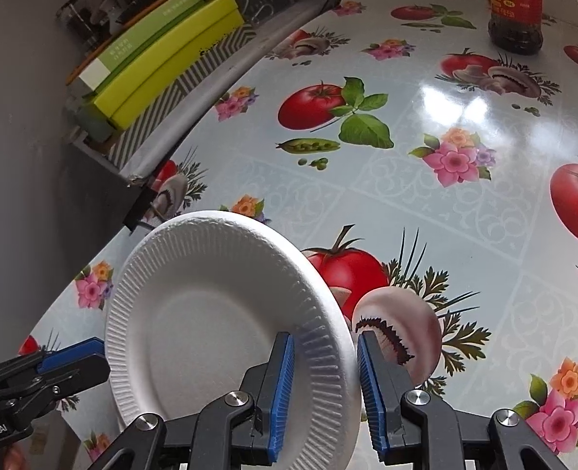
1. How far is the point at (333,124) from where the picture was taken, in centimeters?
I'd say 23.9 centimeters.
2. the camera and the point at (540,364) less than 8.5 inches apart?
yes
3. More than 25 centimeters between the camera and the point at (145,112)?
yes
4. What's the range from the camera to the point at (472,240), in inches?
Looks like 5.9 inches.
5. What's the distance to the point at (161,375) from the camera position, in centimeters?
Depth: 15.4 centimeters.
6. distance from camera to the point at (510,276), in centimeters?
The camera is 13.0 centimeters from the point at (510,276).
